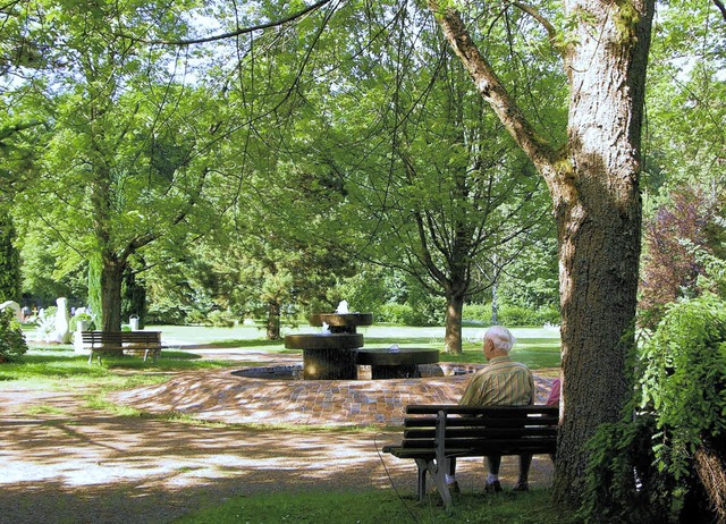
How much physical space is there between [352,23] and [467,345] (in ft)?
69.4

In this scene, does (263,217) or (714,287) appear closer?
(714,287)

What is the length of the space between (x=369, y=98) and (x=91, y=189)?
9.72 meters

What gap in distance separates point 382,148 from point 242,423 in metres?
8.46

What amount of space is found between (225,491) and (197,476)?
0.74 m

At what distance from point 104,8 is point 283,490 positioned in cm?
468

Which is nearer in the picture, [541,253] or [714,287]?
[714,287]

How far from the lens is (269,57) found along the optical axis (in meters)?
7.30

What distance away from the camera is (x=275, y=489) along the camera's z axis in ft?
22.1

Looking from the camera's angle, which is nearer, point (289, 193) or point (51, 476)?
point (51, 476)

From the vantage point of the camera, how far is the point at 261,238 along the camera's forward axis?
29766 mm

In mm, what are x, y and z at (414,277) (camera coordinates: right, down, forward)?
(1523, 452, 22969)

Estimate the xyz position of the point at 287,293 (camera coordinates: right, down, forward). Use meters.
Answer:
(-2.87, 1.19, 29.59)

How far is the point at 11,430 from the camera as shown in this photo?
10242mm

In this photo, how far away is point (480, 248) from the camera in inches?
805

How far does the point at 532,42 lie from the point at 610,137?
2224 millimetres

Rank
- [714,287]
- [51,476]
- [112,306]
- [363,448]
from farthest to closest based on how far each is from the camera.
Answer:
1. [112,306]
2. [714,287]
3. [363,448]
4. [51,476]

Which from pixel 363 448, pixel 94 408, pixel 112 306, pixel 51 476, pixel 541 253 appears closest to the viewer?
pixel 51 476

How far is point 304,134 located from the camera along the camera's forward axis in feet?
52.7

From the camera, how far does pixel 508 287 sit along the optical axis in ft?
172

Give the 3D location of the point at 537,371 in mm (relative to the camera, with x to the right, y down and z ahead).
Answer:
(3764, 2366, 16828)

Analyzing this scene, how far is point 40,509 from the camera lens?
6.06m

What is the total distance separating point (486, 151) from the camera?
15.3m
